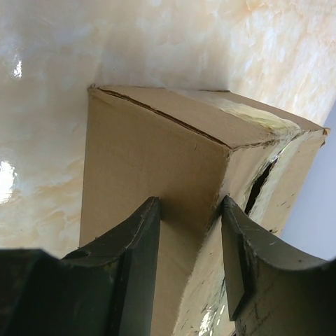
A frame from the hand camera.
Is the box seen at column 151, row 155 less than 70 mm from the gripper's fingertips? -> Yes
